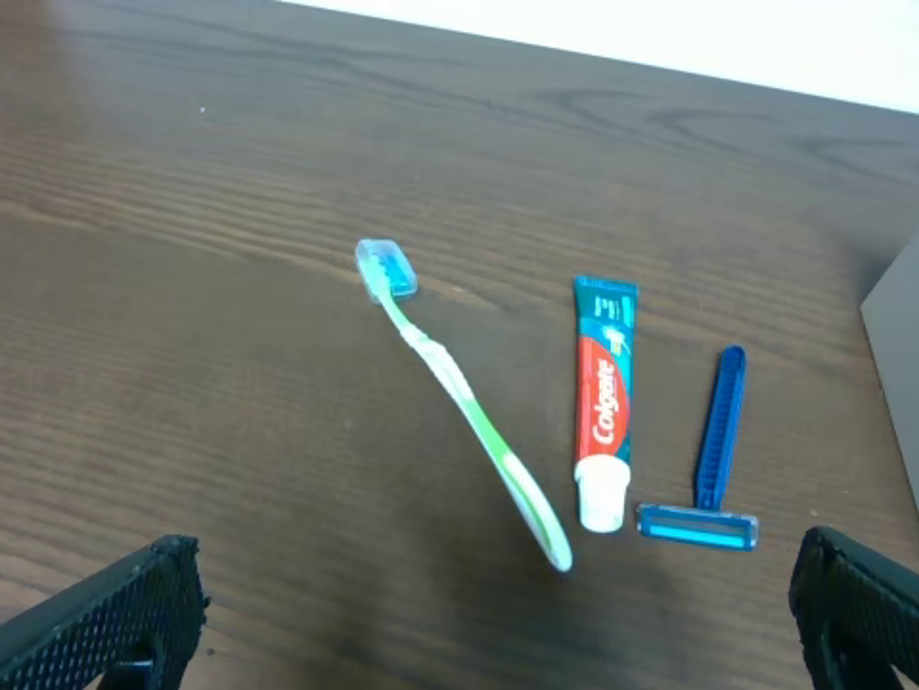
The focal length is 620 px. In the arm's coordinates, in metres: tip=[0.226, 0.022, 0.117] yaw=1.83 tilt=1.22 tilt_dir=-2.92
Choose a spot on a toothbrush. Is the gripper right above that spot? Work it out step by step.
Toothbrush: at (464, 401)
Going straight down, the gripper lands: below the picture
Offset right in the picture ~ 0.005 m
Offset up in the picture ~ 0.130 m
Picture right, in the arm's axes = (cos(yaw), sin(yaw)) = (cos(1.83), sin(1.83)) = (-0.256, 0.967)
Picture up, in the arm's axes = (-sin(yaw), cos(yaw)) = (-0.967, -0.256)
Move = offset right * picture right + offset up * picture up = 0.005 * (-0.256, 0.967) + 0.130 * (-0.967, -0.256) = (-0.127, -0.028) m
New position = tip + move = (0.226, 0.022) + (-0.127, -0.028) = (0.099, -0.006) m
Length of the move = sqrt((-0.127)**2 + (-0.028)**2) = 0.130 m
Lined up (within 0.02 m)? 0.130 >= 0.02, so no
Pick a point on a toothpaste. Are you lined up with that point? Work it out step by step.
Toothpaste: at (602, 401)
Going straight down, the gripper lands: below the picture
Offset right in the picture ~ 0.063 m
Offset up in the picture ~ 0.124 m
Picture right, in the arm's axes = (cos(yaw), sin(yaw)) = (cos(1.83), sin(1.83)) = (-0.256, 0.967)
Picture up, in the arm's axes = (-sin(yaw), cos(yaw)) = (-0.967, -0.256)
Move = offset right * picture right + offset up * picture up = 0.063 * (-0.256, 0.967) + 0.124 * (-0.967, -0.256) = (-0.136, 0.029) m
New position = tip + move = (0.226, 0.022) + (-0.136, 0.029) = (0.090, 0.051) m
Length of the move = sqrt((-0.136)**2 + 0.029**2) = 0.139 m
Lined up (within 0.02 m)? 0.139 >= 0.02, so no
